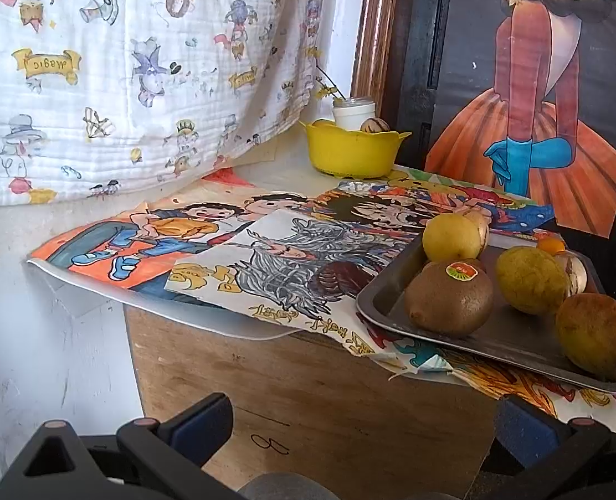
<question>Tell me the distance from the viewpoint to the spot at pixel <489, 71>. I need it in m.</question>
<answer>0.97</answer>
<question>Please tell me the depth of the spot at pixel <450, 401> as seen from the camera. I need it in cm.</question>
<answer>33</answer>
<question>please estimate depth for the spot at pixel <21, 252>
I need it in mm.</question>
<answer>319</answer>
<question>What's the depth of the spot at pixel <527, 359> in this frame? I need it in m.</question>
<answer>0.22</answer>
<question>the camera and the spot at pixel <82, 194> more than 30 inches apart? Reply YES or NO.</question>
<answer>NO</answer>
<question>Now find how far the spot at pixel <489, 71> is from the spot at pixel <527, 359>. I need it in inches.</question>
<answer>40</answer>
